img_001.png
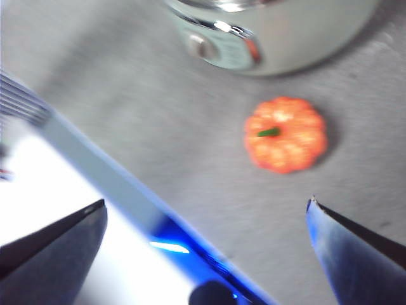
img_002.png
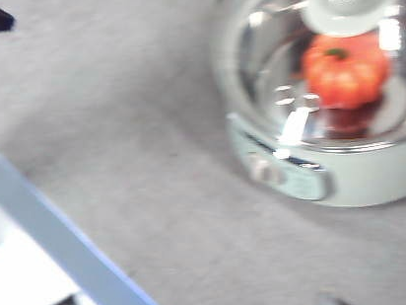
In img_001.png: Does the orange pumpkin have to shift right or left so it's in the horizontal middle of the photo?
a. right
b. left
b. left
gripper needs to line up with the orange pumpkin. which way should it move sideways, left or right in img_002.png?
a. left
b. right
b. right
